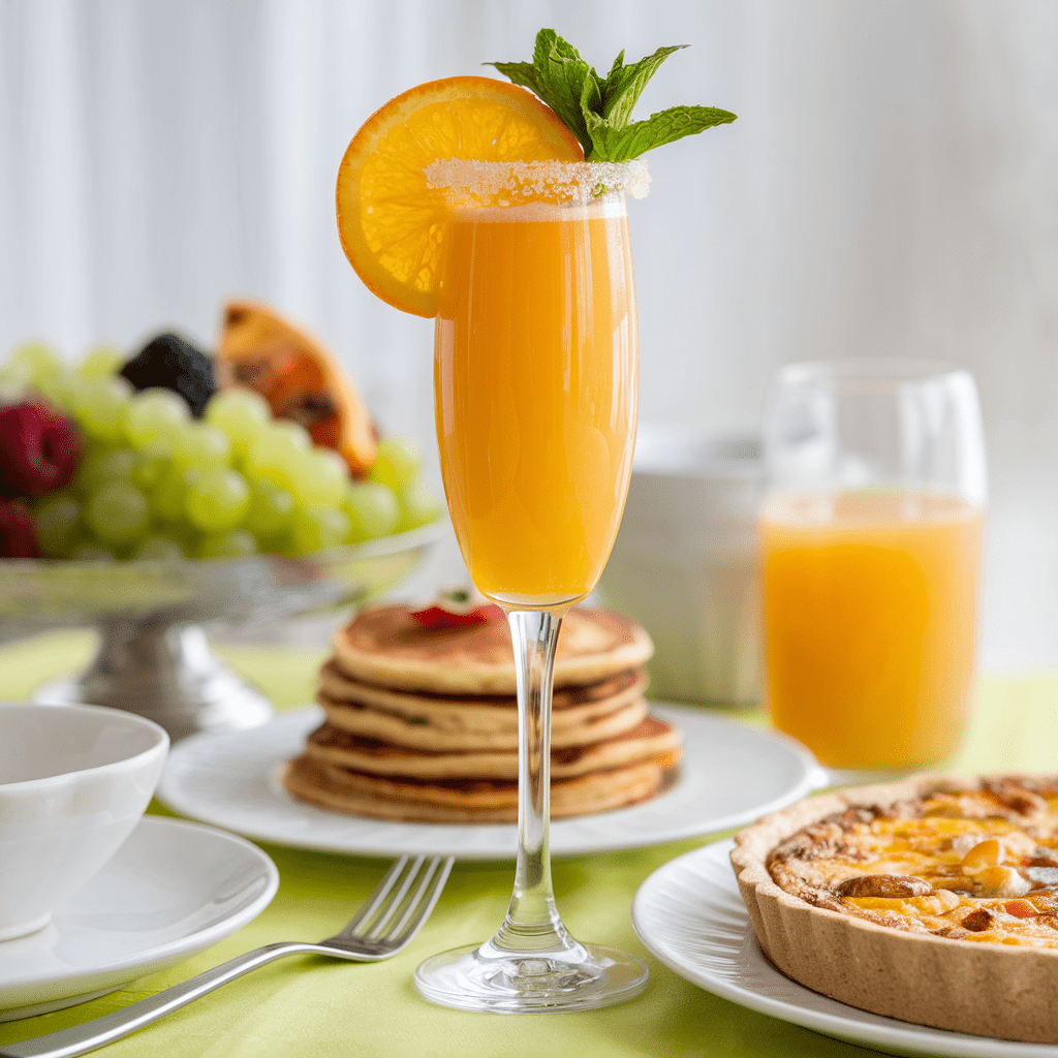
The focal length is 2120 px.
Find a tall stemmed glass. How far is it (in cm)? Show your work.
Location: (536, 497)
Opposite edges: (530, 1012), (536, 167)
Apparent size = √((536 - 530)² + (1012 - 167)²) = 845 px
Actual size ≈ 23.1 cm
Depth = focal length · actual size / apparent size = 2120 · 23.1 / 845 = 58.0 cm
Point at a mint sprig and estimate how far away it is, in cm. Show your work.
Location: (605, 99)
Opposite edges: (491, 63), (733, 121)
Apparent size = √((733 - 491)² + (121 - 63)²) = 249 px
Actual size ≈ 6.5 cm
Depth = focal length · actual size / apparent size = 2120 · 6.5 / 249 = 55.3 cm
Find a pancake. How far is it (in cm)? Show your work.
Location: (464, 795)
Opposite edges: (289, 791), (660, 791)
Apparent size = 660 - 289 = 371 px
Actual size ≈ 12.1 cm
Depth = focal length · actual size / apparent size = 2120 · 12.1 / 371 = 69.1 cm
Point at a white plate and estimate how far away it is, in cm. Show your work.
Location: (681, 812)
Opposite edges: (163, 797), (819, 781)
Apparent size = √((819 - 163)² + (797 - 781)²) = 656 px
Actual size ≈ 21.6 cm
Depth = focal length · actual size / apparent size = 2120 · 21.6 / 656 = 69.8 cm
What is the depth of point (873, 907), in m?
0.532
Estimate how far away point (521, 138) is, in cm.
57.5
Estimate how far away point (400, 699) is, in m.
0.695
